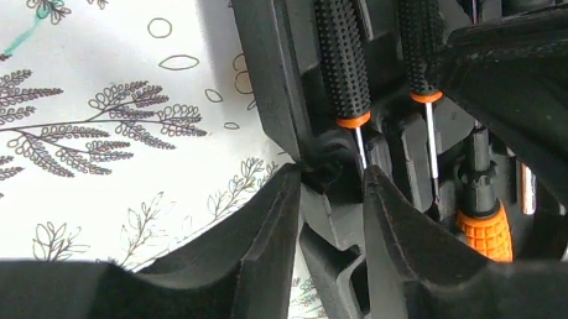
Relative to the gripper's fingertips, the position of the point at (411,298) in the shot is lower.
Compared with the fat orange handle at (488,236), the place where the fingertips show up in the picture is higher.
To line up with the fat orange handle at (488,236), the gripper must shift right.
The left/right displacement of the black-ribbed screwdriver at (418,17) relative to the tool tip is 2.8 centimeters right.
